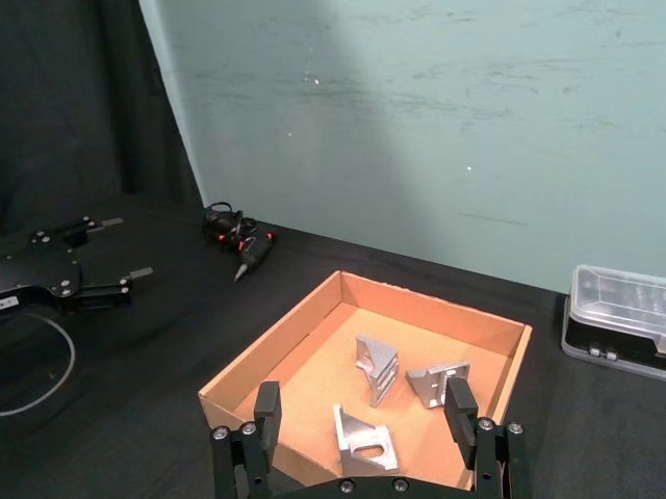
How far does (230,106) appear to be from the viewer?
96.6cm

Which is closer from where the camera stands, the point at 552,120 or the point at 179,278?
the point at 179,278

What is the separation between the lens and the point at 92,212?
74.2 cm

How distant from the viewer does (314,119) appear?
851 millimetres

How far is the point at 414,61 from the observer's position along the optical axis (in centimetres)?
69.1

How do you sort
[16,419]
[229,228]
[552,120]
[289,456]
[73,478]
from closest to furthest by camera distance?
[289,456] → [73,478] → [16,419] → [229,228] → [552,120]

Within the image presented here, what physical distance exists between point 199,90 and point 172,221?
474 millimetres

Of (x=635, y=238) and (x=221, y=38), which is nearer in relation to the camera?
(x=635, y=238)

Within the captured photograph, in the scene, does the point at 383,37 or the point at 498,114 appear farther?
the point at 383,37

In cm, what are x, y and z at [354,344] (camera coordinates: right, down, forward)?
(2.2, 9.2, 40.1)

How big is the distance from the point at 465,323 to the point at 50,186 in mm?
839

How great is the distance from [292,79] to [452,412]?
2.661 ft

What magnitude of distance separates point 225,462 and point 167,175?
3.404 ft

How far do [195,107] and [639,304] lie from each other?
1003 mm

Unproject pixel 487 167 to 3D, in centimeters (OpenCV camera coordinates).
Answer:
(26.7, -14.2, 70.3)

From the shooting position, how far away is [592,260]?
67.6 cm

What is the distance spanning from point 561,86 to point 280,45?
52.4 centimetres

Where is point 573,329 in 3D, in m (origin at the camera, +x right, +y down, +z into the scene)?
(0.216, 0.070, 0.364)

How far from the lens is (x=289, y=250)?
1.892 ft

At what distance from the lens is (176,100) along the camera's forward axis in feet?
3.438

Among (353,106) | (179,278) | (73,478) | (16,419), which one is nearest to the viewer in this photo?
(73,478)

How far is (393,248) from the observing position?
0.889m

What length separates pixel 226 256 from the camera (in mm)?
571
